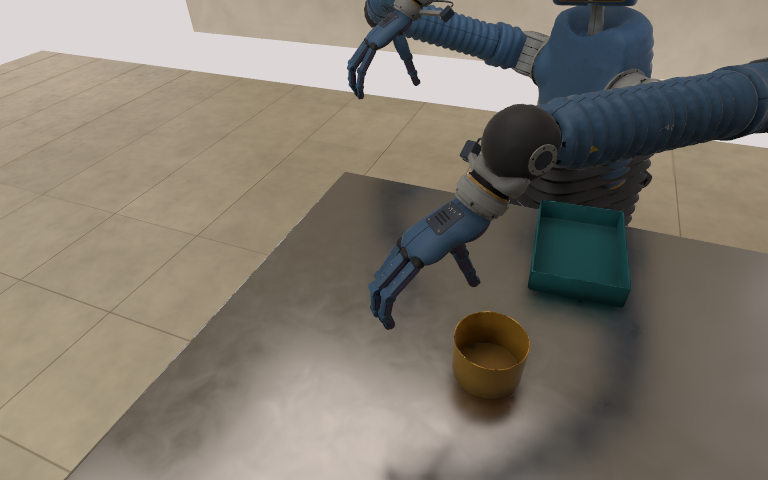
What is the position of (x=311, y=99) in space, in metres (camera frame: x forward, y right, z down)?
(4.041, -0.609, -1.181)

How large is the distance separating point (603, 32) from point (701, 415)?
0.951m

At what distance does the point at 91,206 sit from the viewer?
9.438ft

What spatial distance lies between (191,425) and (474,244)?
0.664 metres

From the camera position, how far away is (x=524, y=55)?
5.050ft

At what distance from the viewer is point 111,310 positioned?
220.1 cm

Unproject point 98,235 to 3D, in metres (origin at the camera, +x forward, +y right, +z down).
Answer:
(2.650, -1.573, -0.025)

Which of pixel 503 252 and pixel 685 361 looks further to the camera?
pixel 503 252

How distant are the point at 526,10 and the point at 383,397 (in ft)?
14.185

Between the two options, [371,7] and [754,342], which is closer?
[754,342]

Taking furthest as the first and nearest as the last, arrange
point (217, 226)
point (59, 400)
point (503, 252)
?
1. point (217, 226)
2. point (59, 400)
3. point (503, 252)

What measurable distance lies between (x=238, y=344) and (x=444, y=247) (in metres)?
0.503

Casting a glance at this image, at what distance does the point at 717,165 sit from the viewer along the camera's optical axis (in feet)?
9.911

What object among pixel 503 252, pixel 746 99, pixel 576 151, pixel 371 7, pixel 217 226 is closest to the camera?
pixel 576 151

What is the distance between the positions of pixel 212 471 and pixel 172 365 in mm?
225

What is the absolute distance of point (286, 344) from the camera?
87.6 centimetres

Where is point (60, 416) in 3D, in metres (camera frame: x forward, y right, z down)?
(1.785, -1.201, 0.655)

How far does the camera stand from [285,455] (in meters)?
0.713

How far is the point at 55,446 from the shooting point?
1693mm

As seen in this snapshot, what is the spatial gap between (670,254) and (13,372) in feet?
7.743

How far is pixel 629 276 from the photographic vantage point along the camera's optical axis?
3.001 ft

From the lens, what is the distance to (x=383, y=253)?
3.499 ft

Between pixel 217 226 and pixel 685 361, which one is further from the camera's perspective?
pixel 217 226
